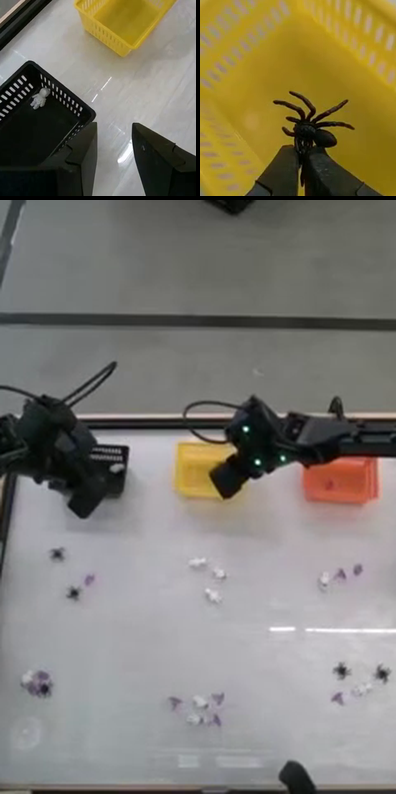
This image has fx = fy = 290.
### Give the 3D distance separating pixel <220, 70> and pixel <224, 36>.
0.024 metres

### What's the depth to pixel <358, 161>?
0.162 metres

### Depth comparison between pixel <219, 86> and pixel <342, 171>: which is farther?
pixel <219, 86>

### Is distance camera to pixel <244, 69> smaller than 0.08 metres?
no

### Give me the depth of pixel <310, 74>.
0.183 metres

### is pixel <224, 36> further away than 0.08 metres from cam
yes

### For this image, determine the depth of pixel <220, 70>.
0.184 metres

